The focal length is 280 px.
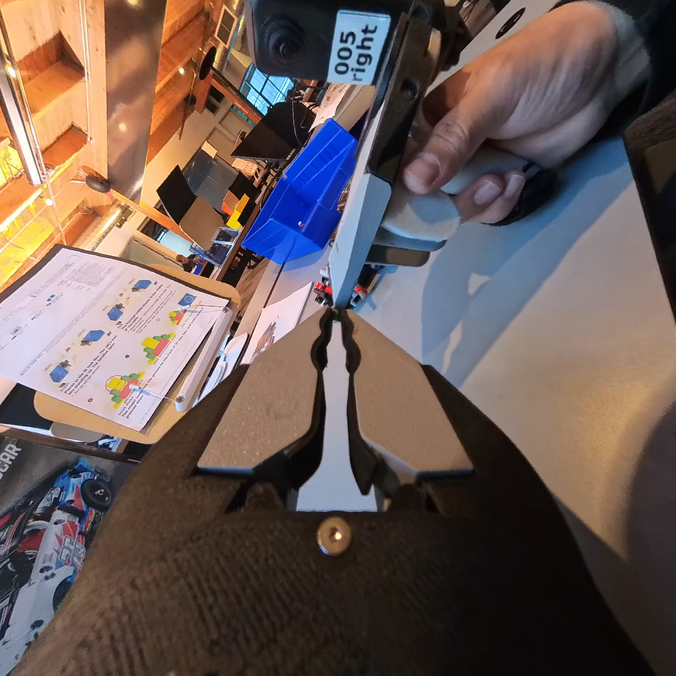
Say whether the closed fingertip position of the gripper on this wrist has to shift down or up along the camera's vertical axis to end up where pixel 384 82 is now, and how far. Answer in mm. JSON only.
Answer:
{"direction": "up", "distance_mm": 112}

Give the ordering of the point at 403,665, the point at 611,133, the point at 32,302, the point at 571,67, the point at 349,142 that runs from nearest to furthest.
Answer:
the point at 403,665
the point at 571,67
the point at 611,133
the point at 349,142
the point at 32,302

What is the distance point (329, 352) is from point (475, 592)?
278mm

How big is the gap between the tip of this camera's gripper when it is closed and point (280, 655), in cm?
12.8

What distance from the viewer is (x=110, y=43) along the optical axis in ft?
11.738

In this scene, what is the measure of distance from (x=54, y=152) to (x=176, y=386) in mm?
6578

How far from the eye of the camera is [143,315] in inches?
21.78

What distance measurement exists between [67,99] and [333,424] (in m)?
6.664

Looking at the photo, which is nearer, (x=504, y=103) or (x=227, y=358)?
(x=504, y=103)

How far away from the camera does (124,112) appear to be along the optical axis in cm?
438.7

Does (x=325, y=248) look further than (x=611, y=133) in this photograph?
Yes

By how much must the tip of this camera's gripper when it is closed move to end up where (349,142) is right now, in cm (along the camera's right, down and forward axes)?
(2.1, -33.7, 35.8)

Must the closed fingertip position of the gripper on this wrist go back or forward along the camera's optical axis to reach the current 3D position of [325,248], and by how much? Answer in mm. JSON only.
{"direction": "forward", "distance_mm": 358}

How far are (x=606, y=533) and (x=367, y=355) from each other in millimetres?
107

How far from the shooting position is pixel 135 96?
162.93 inches

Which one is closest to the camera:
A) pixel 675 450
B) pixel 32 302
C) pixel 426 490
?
pixel 426 490

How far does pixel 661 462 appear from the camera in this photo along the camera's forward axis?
0.100 meters

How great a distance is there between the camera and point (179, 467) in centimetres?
6.5

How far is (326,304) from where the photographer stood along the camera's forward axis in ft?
1.071

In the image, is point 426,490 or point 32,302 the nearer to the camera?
point 426,490

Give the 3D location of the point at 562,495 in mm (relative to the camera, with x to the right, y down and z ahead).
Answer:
(92, 64, 116)

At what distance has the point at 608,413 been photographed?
116mm

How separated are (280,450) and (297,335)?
0.051m

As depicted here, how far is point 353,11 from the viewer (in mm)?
150

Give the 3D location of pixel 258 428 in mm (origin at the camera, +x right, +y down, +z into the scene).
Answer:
(-21, 23, 74)

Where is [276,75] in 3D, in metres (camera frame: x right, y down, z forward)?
(-0.039, -0.163, 0.177)

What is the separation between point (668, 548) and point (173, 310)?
658mm
